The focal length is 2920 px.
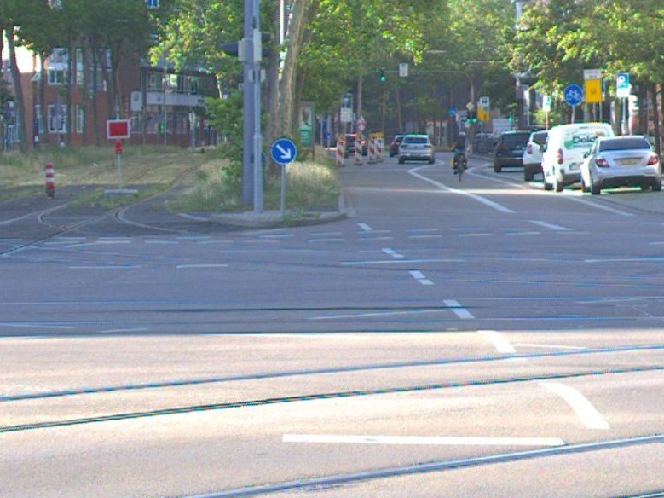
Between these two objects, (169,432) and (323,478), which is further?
(169,432)

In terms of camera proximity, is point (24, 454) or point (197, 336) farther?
point (197, 336)

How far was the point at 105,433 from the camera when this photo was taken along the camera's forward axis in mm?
15588

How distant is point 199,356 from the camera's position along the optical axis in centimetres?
2091

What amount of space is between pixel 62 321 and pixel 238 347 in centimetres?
386

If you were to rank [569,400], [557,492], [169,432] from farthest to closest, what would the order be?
1. [569,400]
2. [169,432]
3. [557,492]

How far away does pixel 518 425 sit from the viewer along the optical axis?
15497 mm

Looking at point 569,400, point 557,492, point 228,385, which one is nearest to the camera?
point 557,492

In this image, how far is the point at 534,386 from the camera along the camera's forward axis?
1835 cm

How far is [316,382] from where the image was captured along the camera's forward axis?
61.1ft

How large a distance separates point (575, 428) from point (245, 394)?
3.20 m

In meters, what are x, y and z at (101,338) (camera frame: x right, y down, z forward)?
(-1.79, 0.68, 22.91)

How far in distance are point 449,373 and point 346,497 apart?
21.8ft

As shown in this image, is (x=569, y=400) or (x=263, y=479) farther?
(x=569, y=400)

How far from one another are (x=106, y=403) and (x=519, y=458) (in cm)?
390

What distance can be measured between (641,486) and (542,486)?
17.3 inches

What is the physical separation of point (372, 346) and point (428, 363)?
1.60m

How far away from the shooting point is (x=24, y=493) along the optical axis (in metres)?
12.7

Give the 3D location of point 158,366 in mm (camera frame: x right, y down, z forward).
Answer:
(-1182, 797, 20176)

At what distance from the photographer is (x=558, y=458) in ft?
46.7

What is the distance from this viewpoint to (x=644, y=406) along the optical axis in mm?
16271

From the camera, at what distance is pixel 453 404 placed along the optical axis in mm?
16793

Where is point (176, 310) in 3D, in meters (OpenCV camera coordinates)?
(-1.40, 0.55, 26.61)
